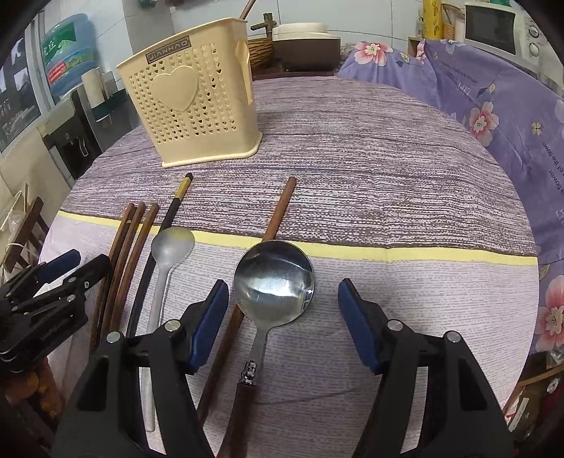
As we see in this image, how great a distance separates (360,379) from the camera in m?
0.087

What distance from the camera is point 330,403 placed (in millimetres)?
81

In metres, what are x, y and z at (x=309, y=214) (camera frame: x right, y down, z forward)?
(0.020, -0.010, 0.166)

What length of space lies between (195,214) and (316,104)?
27.4 cm

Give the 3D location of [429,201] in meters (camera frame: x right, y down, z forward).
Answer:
(0.129, -0.022, 0.158)

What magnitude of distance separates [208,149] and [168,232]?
0.371 ft

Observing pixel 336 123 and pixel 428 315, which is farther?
pixel 336 123

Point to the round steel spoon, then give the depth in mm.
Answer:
(275, 282), 108 mm

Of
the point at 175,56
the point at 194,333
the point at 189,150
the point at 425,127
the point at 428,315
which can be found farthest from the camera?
the point at 425,127

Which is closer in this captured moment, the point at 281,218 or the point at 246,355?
the point at 246,355

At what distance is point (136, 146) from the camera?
1.092 feet

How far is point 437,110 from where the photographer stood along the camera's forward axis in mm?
295

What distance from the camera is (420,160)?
19.6 centimetres

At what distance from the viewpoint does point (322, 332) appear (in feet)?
0.355

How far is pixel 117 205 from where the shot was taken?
0.213 m

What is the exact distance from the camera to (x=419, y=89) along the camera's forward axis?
0.545 meters

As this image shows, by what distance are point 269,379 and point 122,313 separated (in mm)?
121

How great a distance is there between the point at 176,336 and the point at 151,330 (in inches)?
2.93
